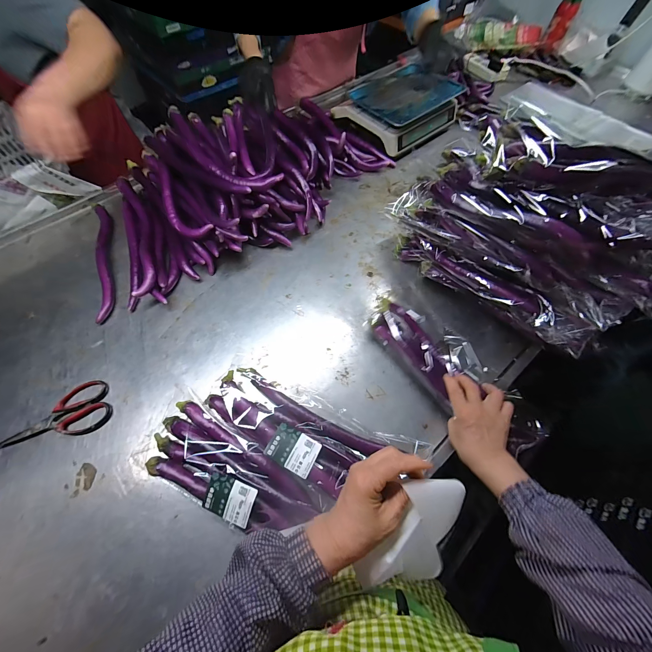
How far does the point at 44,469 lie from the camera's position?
49.7 centimetres

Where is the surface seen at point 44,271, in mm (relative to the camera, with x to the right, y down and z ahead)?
(-710, -137, 703)

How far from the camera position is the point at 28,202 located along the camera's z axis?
0.750 m

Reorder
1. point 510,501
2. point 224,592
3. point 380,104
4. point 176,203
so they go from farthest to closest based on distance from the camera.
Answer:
point 380,104 → point 176,203 → point 510,501 → point 224,592

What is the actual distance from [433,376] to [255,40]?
1062mm

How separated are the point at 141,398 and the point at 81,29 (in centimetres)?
82.1

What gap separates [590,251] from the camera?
41.8cm

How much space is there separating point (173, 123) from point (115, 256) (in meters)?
0.355

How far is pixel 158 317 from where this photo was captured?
25.23 inches

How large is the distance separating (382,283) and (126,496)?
25.96 inches

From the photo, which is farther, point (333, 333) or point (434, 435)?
point (333, 333)

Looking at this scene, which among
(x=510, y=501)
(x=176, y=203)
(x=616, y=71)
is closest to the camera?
(x=510, y=501)

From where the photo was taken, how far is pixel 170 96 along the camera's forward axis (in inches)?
58.23

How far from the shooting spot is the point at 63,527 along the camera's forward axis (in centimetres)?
45.7

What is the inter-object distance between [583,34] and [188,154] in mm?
1655

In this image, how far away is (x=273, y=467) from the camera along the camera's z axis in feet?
1.555

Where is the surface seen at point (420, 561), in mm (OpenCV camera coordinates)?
(129, 320, 379)

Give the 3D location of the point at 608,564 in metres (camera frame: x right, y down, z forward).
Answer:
(0.306, 0.258, 0.301)

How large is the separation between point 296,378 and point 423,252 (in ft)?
1.369

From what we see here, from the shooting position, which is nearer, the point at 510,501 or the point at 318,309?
the point at 510,501

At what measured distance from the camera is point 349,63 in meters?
1.052

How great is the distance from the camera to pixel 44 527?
18.10 inches

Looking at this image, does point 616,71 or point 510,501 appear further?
point 616,71
